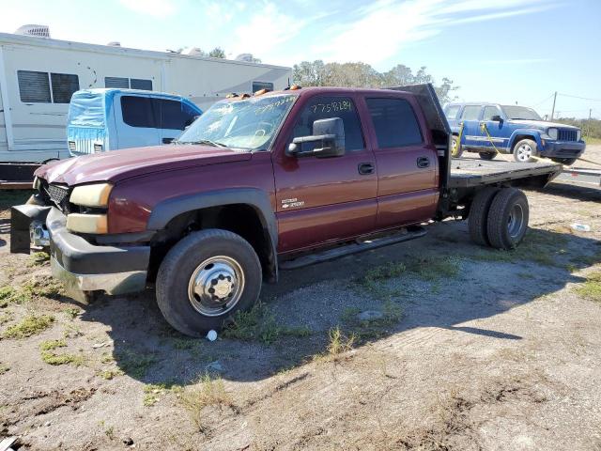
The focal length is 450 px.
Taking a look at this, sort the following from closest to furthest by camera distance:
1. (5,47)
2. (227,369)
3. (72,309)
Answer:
(227,369) → (72,309) → (5,47)

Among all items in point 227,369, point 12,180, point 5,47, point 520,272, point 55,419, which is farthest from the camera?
point 5,47

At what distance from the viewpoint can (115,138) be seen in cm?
813

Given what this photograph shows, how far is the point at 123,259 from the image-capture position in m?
2.96

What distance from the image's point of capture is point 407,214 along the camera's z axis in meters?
4.79

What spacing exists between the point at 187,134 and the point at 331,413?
3047 millimetres

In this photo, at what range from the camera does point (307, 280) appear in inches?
185

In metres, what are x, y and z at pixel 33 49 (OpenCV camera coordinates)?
(-5.70, -3.76, 9.69)

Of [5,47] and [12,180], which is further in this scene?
[5,47]

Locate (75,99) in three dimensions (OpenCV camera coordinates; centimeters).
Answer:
(-435, -244, 877)

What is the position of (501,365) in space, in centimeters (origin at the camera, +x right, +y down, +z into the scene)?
(134, 93, 303)

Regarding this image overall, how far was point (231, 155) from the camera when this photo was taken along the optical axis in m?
3.48

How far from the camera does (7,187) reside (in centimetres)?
657

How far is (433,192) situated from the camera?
4.99 m

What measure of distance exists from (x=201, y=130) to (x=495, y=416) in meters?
3.44

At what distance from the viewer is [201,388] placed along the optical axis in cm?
275

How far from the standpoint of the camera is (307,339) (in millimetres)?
3371

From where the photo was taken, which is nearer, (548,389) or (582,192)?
(548,389)

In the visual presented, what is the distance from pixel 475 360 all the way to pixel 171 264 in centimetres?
219

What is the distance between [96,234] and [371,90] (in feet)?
9.73

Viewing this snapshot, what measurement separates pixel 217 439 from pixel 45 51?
10.3m

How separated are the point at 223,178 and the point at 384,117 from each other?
204 centimetres

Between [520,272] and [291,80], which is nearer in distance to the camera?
[520,272]
